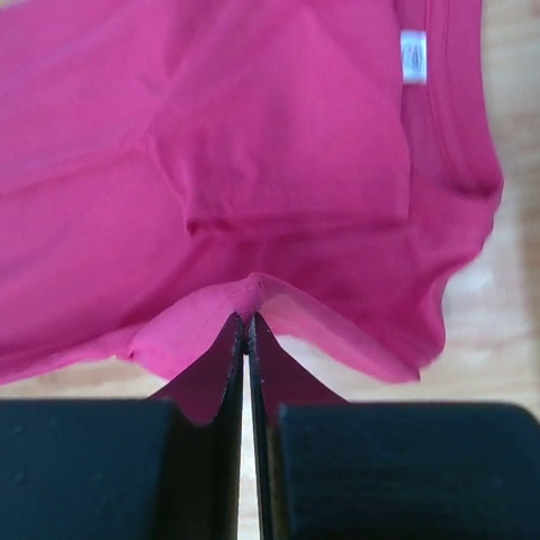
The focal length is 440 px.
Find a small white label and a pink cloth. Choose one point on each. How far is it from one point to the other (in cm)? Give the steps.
Small white label: pixel (414, 50), depth ≈ 25.0 cm
Pink cloth: pixel (126, 171), depth ≈ 30.0 cm
Difference in the image plane ≈ 19.0 cm
Depth difference = 30.0 − 25.0 = 5.0 cm
Distance = √(difference in the image plane² + depth difference²) = √(19.0² + 5.0²) = 19.6 cm
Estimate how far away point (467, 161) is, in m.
0.255
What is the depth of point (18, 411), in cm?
3.3
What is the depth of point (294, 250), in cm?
28.9
